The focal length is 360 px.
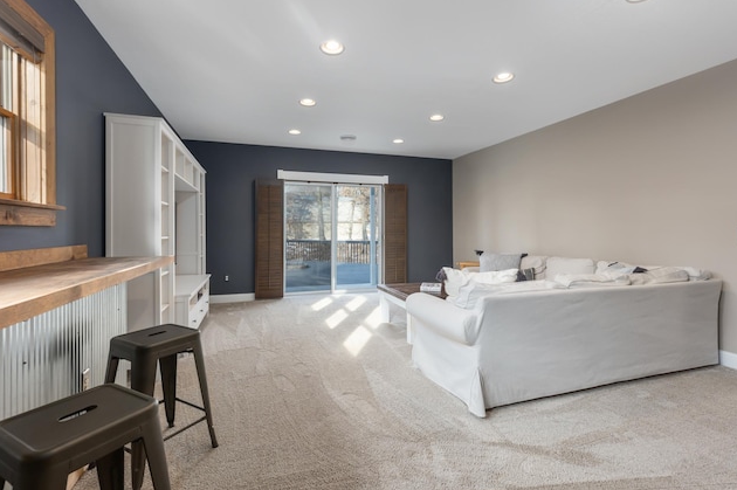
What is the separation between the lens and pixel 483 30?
2506mm

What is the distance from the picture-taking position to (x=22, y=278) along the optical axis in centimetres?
125

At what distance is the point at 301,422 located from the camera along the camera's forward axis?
2.12 metres

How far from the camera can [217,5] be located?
2.22 meters

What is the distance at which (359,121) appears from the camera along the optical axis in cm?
447

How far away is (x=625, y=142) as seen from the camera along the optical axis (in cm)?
375

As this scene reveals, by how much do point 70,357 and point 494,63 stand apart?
11.1ft

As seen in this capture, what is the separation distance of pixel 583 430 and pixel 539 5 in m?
2.54

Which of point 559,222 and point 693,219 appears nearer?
point 693,219

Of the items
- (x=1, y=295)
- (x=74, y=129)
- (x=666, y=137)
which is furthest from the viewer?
(x=666, y=137)

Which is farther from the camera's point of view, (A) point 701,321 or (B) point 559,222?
(B) point 559,222

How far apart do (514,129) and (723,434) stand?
3.88 m

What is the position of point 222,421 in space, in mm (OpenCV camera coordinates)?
(-857, 1040, 2118)

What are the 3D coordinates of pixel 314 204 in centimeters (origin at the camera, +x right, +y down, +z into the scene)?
(-94, -70, 619)

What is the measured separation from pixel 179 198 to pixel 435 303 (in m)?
3.89

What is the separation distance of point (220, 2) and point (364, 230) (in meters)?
4.58

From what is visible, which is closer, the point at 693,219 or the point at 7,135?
the point at 7,135

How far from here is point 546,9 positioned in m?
2.27

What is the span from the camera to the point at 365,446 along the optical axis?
6.19ft

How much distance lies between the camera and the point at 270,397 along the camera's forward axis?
8.03ft

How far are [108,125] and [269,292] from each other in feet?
11.7

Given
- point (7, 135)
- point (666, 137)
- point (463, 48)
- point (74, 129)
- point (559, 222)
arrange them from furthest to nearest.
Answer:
point (559, 222)
point (666, 137)
point (463, 48)
point (74, 129)
point (7, 135)

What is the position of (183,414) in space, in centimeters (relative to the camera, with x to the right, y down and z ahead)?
(-114, 104, 220)
